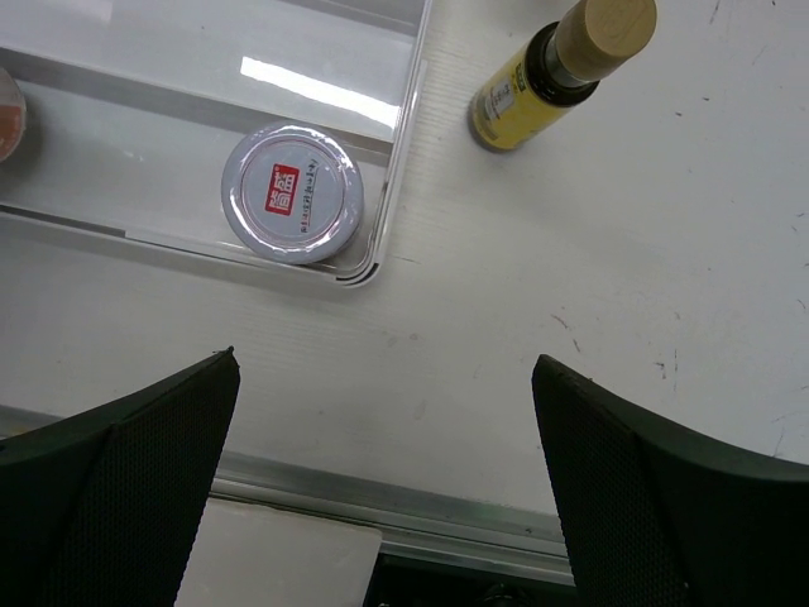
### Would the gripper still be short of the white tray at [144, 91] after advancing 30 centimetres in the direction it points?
No.

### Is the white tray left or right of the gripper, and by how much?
Looks like 15.1 centimetres left.

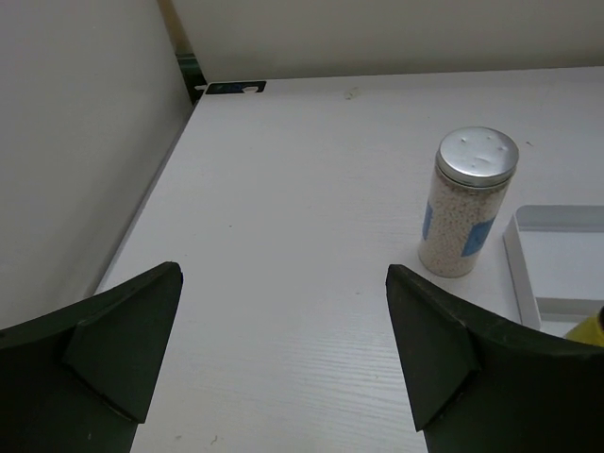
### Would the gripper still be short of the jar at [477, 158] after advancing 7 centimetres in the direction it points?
Yes.

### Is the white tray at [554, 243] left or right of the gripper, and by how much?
Looks like 27.5 centimetres right.

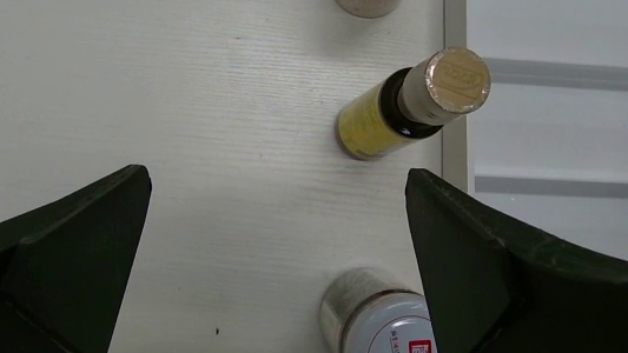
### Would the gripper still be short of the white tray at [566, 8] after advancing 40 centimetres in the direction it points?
No.

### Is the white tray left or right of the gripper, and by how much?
Looks like 21.7 centimetres right.

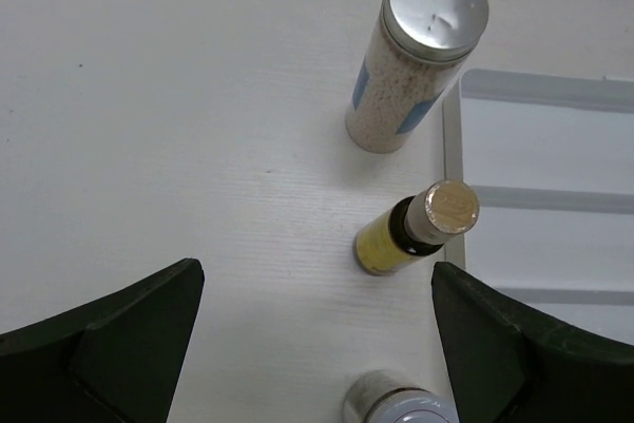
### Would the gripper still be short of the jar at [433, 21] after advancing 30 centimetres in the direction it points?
No.

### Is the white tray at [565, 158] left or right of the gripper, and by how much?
Looks like 22.0 centimetres right.

